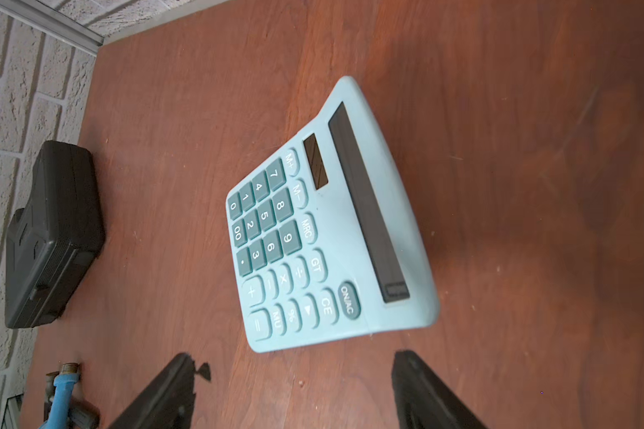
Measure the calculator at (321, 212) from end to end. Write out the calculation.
Physical span ≈ 11.3 cm
Edge pixels: (305, 126), (346, 337)
Span in pixels = √((346 − 305)² + (337 − 126)²) = 215 px
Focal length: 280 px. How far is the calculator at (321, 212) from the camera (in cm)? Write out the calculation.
Depth = focal length × physical span ÷ span in pixels = 280 × 11.3 ÷ 215 = 14.7 cm
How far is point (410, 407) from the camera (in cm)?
9.5
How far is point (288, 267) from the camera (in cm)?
17.0
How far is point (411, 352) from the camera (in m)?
0.098
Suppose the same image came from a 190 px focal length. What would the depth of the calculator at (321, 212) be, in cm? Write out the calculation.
Depth = focal length × physical span ÷ span in pixels = 190 × 11.3 ÷ 215 = 10.0 cm
